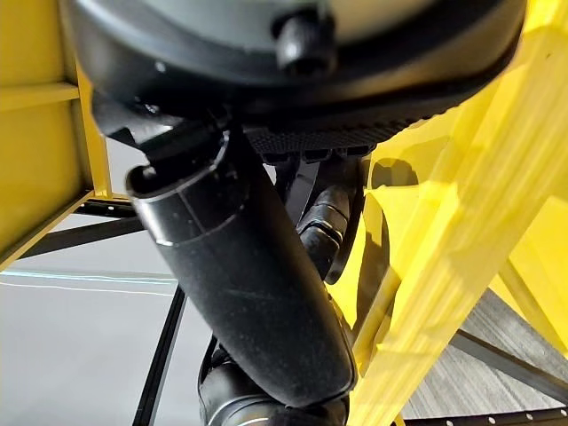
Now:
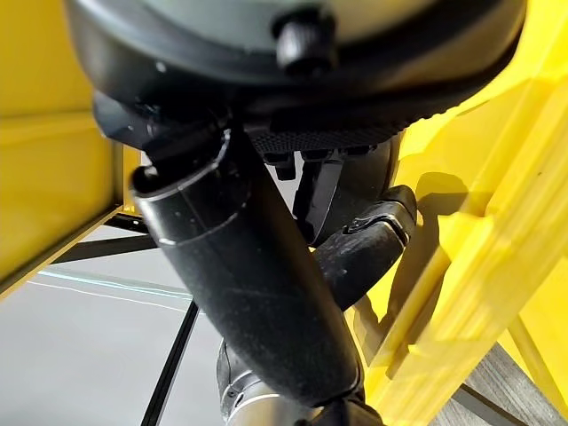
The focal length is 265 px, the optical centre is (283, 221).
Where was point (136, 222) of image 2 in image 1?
[111, 207]
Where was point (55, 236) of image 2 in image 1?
[20, 228]
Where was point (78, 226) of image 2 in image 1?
[45, 216]
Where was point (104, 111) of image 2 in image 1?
on the gripper
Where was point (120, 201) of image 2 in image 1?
[90, 185]
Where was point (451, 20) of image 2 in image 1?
on the gripper
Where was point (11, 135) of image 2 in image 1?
out of view
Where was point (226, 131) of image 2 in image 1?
on the gripper
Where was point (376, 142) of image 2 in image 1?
on the gripper
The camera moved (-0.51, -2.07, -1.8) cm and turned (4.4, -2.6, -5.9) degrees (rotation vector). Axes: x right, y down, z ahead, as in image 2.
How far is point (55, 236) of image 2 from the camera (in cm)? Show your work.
Match in image 1: (20, 228)
Lens distortion: small
With the camera's turn undone = (20, 228) rotated by (-4.4, 2.6, 5.9) degrees = (42, 222)
Shift in y = 222 − 236 = -14 px
Pixels from centre = 222 − 221 = 1 px
Depth = (focal length × move down − pixels from centre × move ahead) / shift = (265 × (-2.07) − 1 × (-1.8)) / (-14) = (-548.55 − (-1.8)) / (-14) = -546.75 / (-14) = 39.1 cm
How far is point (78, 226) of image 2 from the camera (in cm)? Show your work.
Match in image 1: (45, 216)
Lens distortion: small
With the camera's turn undone = (45, 216) rotated by (-4.4, 2.6, 5.9) degrees = (67, 213)
Shift in y = 213 − 226 = -13 px
Pixels from centre = 213 − 221 = -8 px
Depth = (focal length × move down − pixels from centre × move ahead) / shift = (265 × (-2.07) − (-8) × (-1.8)) / (-13) = (-548.55 − 14.4) / (-13) = -562.95 / (-13) = 43.3 cm
